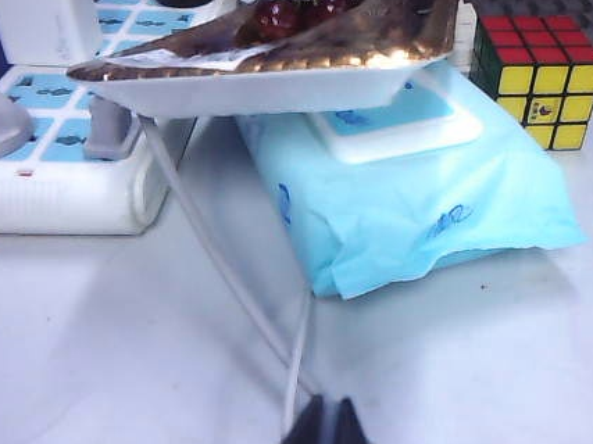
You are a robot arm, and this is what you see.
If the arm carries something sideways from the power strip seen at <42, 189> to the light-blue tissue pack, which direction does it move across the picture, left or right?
right

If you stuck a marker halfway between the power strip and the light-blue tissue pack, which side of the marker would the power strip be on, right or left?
left

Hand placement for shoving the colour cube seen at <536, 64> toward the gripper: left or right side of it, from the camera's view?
right

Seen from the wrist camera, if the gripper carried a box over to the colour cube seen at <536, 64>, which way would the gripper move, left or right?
right

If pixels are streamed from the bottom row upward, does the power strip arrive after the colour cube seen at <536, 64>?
no

